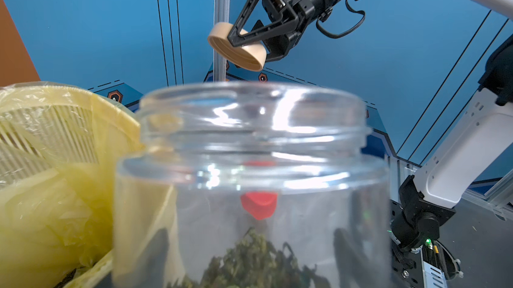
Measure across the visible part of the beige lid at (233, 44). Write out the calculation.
Physical span ~ 8.0 cm
Edge pixels: (211, 31), (264, 63)
Span in the image = sqrt((264 - 211)**2 + (63 - 31)**2) = 62 px
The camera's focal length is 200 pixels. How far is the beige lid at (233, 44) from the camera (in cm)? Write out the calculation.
Distance from the camera = focal length * physical span / span in the image = 200 * 8.0 / 62 = 25.8 cm
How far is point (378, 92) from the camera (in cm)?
64.3
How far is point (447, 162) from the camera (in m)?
0.34
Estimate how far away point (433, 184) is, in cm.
35.9
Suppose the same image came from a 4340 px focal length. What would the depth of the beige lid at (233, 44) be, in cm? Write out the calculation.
Distance from the camera = focal length * physical span / span in the image = 4340 * 8.0 / 62 = 560.0 cm
